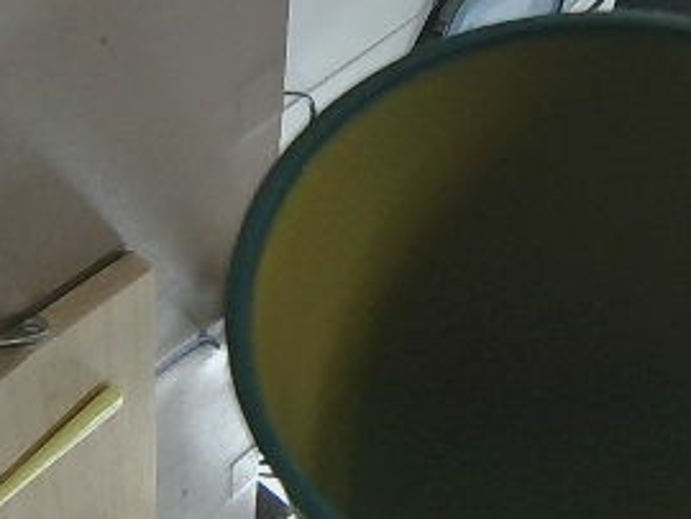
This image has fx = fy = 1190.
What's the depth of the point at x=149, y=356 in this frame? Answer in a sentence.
The distance from the camera to the point at x=149, y=356 comes out to 69.7 centimeters.
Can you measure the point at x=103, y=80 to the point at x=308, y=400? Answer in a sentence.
Between the point at x=103, y=80 and the point at x=308, y=400, the distance is 42.3 centimeters.
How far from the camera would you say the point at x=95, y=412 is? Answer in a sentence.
The distance from the camera to the point at x=95, y=412 comes out to 66.8 centimeters.
